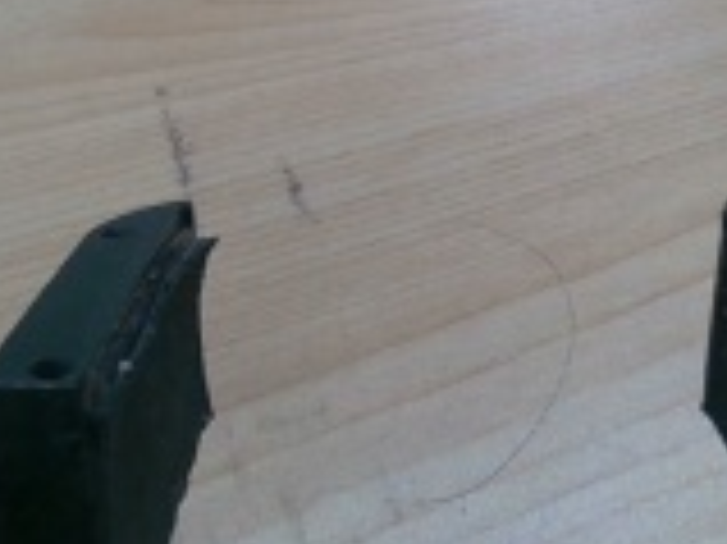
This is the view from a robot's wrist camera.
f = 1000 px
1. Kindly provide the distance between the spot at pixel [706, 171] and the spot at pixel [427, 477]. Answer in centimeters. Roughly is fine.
It's about 9 centimeters.
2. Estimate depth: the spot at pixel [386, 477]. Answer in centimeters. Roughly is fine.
The depth is 17 centimeters.
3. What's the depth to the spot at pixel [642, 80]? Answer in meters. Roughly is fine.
Around 0.22 meters.
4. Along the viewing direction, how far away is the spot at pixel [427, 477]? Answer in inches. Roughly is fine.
Looks like 7 inches.
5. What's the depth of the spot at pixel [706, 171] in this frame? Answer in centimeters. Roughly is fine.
Roughly 20 centimeters.
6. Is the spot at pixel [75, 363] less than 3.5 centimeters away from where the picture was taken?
nope
